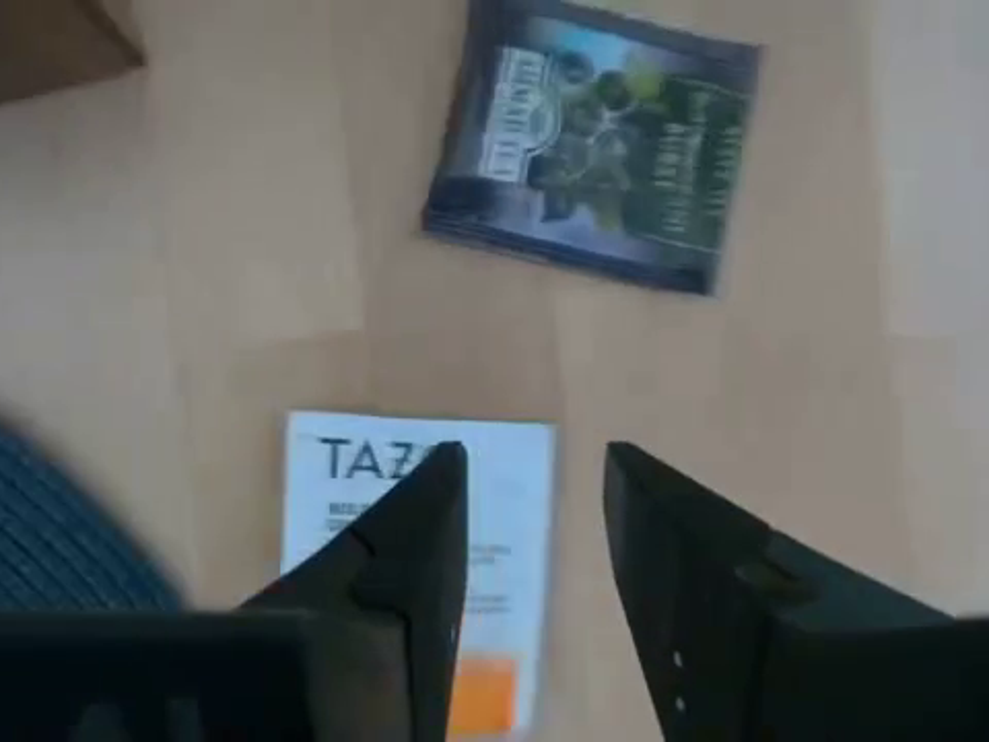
### Nearest to the fingers out of the dark sachet @ (596, 143) and the white sachet @ (509, 541)?
The white sachet.

